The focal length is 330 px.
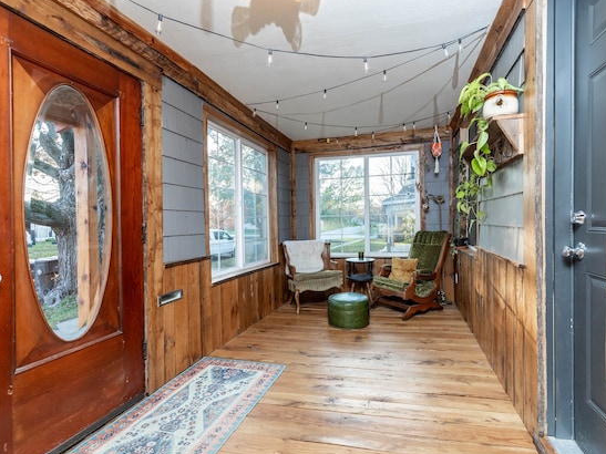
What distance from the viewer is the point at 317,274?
4357 millimetres

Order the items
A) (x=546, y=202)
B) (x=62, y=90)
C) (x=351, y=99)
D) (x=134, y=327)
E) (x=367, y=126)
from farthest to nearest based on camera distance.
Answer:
(x=367, y=126) > (x=351, y=99) > (x=134, y=327) > (x=62, y=90) > (x=546, y=202)

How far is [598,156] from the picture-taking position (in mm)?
1348

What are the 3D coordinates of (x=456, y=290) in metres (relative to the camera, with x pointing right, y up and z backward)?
(2.05, -0.84, -4.25)

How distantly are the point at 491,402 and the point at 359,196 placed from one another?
3.51 metres

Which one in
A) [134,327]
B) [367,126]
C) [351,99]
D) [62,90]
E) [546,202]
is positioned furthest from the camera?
[367,126]

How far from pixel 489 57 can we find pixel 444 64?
0.38 metres

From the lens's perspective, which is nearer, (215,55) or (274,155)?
(215,55)

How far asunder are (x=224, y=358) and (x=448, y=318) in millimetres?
2557

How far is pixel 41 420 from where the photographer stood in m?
1.67

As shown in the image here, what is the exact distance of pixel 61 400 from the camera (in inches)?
69.8

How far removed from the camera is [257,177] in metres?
4.37

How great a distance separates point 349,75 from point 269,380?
2.63 metres

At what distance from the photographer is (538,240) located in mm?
1568

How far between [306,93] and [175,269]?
2106 mm

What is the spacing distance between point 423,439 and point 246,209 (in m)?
2.98

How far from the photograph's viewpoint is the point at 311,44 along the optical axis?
2.40 meters

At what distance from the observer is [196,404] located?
85.9 inches

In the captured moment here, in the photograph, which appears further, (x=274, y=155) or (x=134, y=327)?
(x=274, y=155)

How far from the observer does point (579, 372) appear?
1.48m

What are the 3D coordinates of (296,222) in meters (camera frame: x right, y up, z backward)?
(-0.10, 0.08, -5.39)

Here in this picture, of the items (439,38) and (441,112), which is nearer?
(439,38)

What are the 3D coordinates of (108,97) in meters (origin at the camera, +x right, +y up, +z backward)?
(-1.21, 0.81, -2.09)
